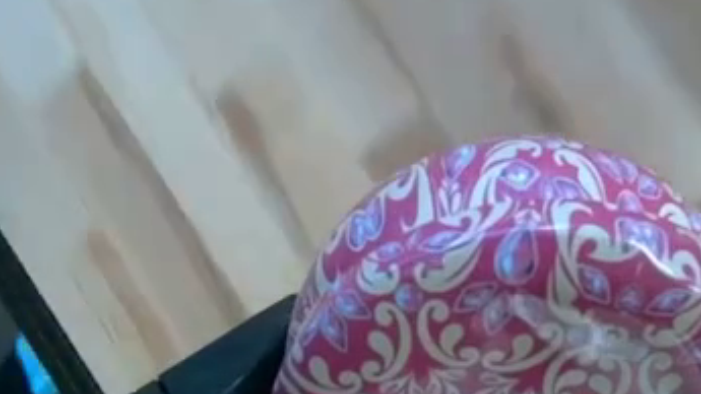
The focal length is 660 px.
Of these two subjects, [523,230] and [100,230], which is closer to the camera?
[523,230]

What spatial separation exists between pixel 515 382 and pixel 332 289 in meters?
0.022

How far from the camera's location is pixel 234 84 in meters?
0.334

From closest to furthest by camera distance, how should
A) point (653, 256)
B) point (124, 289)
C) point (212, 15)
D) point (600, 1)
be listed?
point (653, 256)
point (600, 1)
point (212, 15)
point (124, 289)

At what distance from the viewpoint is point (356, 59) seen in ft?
1.029

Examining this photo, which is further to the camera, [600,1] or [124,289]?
[124,289]

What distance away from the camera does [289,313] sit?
97mm

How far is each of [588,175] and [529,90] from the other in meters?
0.229

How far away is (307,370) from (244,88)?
27.2 centimetres

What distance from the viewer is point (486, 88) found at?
296 mm

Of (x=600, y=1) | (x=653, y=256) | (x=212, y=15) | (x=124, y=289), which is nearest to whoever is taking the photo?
(x=653, y=256)

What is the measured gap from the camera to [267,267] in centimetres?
33.8

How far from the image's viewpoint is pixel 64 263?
37.5 cm

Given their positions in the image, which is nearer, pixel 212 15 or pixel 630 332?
pixel 630 332

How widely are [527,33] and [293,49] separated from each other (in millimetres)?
110

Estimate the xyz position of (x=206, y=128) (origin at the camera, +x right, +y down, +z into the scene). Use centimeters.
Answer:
(-6.9, -3.3, 34.1)

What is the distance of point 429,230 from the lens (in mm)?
70

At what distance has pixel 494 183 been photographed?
7.2 cm

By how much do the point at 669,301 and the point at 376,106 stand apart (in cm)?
25.7

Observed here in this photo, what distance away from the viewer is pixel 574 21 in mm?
281

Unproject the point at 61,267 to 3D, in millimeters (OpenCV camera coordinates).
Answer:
(-149, 37, 375)

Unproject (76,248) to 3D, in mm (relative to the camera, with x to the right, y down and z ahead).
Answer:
(-141, 27, 371)
